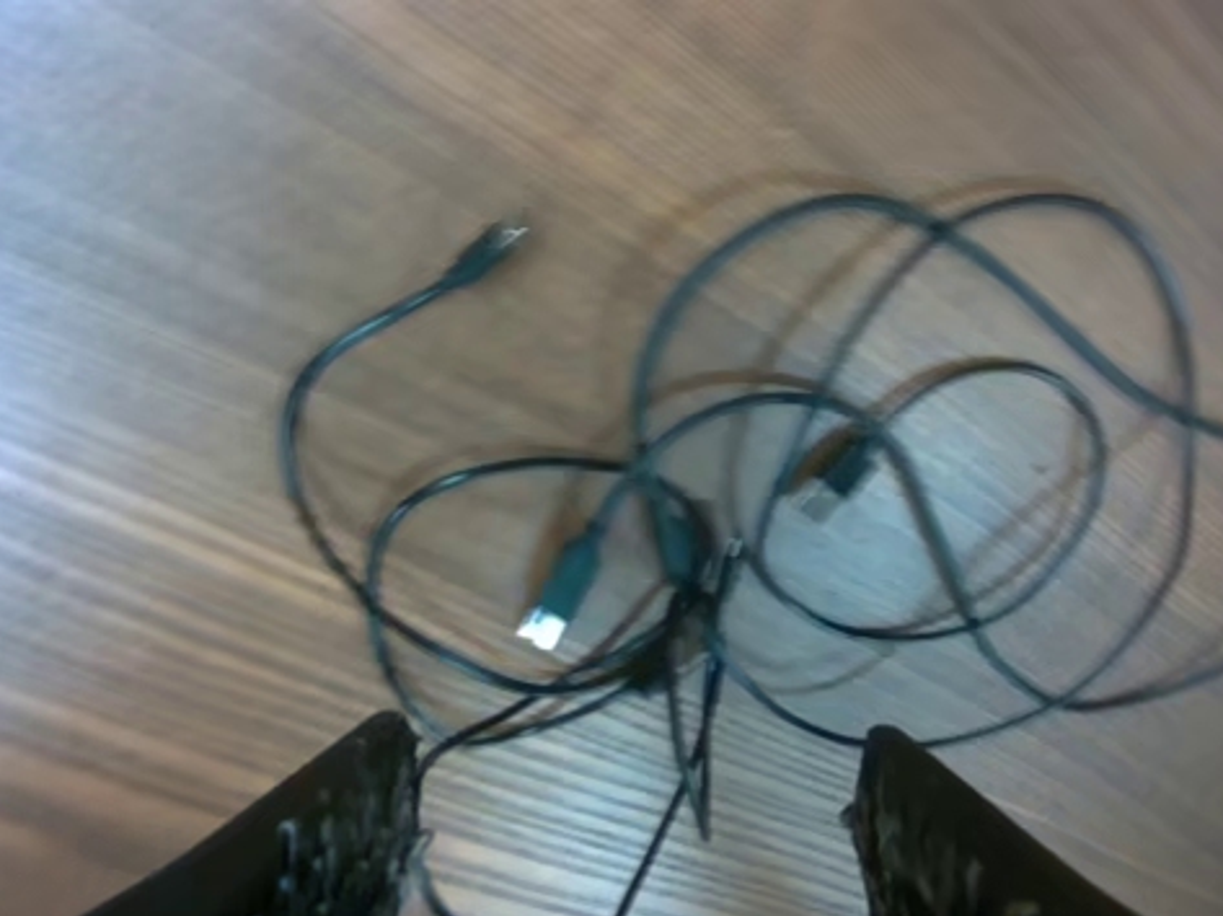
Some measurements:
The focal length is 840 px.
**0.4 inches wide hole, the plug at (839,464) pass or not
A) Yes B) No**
B) No

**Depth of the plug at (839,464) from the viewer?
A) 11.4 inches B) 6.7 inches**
A) 11.4 inches

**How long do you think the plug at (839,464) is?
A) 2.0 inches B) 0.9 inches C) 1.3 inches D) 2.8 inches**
C) 1.3 inches

